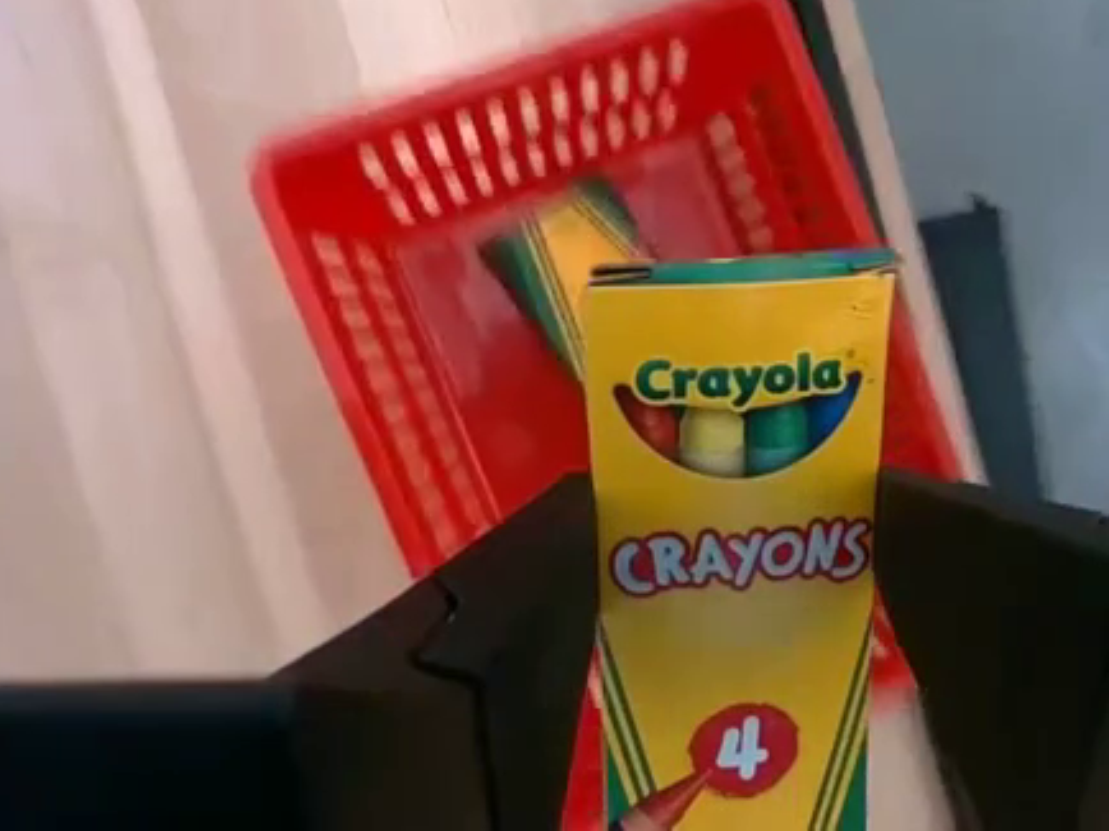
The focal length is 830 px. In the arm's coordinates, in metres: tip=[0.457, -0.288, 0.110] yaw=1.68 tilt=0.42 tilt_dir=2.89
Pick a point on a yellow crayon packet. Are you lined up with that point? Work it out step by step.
Yellow crayon packet: pixel (739, 525)
Spot straight below the gripper: (750, 509)
Error right in the image ≈ -0.003 m
Error up in the image ≈ -0.001 m
Image right, in the arm's axes = (cos(yaw), sin(yaw)) = (cos(1.68), sin(1.68)) = (-0.109, 0.994)
Image up, in the arm's axes = (-sin(yaw), cos(yaw)) = (-0.994, -0.109)
Move = error right * image right + error up * image up = -0.003 * (-0.109, 0.994) + (-0.001) * (-0.994, -0.109) = (0.001, -0.003) m
New position = tip + move = (0.457, -0.288) + (0.001, -0.003) = (0.458, -0.291) m
Distance to move = sqrt(0.001^2 + (-0.003)^2) = 0.003 m
Lined up (within 0.02 m)? 0.003 < 0.02, so yes
